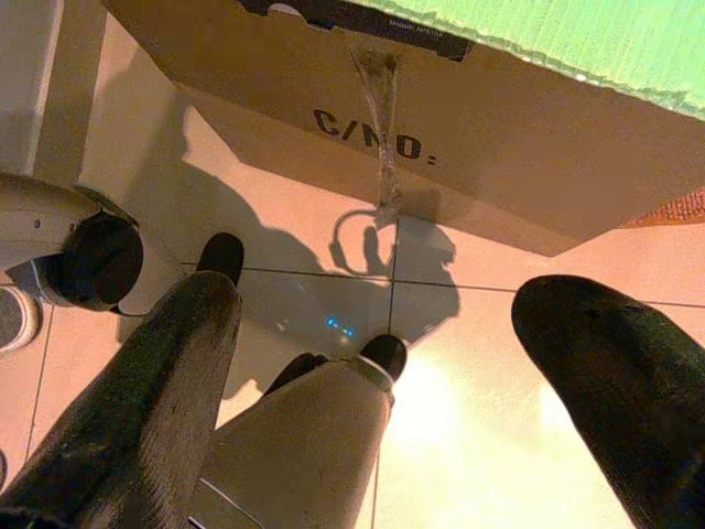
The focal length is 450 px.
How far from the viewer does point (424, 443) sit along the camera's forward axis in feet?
1.93

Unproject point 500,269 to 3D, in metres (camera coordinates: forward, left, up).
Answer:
(0.575, -0.192, -0.011)

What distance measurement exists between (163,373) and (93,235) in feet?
1.07

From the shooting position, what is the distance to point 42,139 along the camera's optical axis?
659mm

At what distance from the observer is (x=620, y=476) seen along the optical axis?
0.07m

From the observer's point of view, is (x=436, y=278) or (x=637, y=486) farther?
(x=436, y=278)

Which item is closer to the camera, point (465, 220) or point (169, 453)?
point (169, 453)

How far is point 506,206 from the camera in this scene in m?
0.43

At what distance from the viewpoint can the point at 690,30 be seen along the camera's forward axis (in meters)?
0.08

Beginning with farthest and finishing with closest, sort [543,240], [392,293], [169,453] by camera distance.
[392,293]
[543,240]
[169,453]

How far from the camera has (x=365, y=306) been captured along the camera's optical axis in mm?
611

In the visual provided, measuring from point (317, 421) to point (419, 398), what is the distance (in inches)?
17.01

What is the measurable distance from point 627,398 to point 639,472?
0.45 inches

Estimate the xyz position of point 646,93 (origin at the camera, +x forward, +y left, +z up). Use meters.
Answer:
(0.083, -0.056, 0.032)

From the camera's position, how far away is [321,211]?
62.2 cm

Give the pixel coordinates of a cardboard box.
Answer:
(464, 144)

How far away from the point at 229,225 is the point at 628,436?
2.070ft

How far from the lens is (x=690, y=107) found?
0.273ft
